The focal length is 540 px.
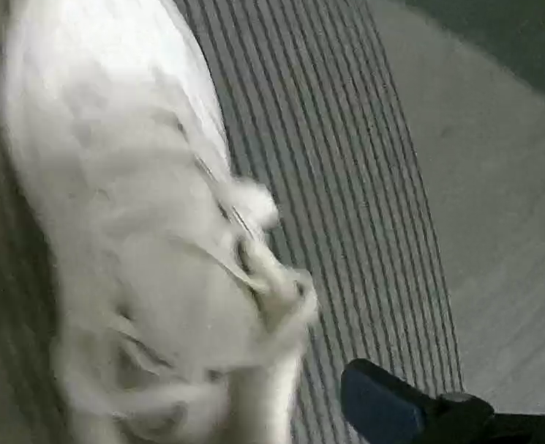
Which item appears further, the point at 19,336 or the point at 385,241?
the point at 385,241

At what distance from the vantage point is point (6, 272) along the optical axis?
223mm

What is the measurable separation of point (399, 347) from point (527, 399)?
16.1 centimetres

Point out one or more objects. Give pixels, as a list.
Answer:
- white lace-up sneaker (145, 223)

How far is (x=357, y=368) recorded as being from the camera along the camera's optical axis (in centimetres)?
12.0

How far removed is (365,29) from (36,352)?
11.05 inches

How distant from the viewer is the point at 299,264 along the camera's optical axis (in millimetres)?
303

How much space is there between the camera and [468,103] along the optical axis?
39.1cm

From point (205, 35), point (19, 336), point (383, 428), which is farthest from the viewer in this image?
point (205, 35)

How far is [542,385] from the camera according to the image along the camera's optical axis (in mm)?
411

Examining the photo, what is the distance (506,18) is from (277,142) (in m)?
0.29

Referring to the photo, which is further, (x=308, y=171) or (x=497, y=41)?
(x=497, y=41)

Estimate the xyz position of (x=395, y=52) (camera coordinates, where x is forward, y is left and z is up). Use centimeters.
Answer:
(35.8, -8.7, 11.5)

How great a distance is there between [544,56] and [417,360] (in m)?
0.32

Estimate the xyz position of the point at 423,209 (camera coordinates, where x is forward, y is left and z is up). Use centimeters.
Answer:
(35.4, -10.1, 0.9)

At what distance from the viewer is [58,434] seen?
226 millimetres

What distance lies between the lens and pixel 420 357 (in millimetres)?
343

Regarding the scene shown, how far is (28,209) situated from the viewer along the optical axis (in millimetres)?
233
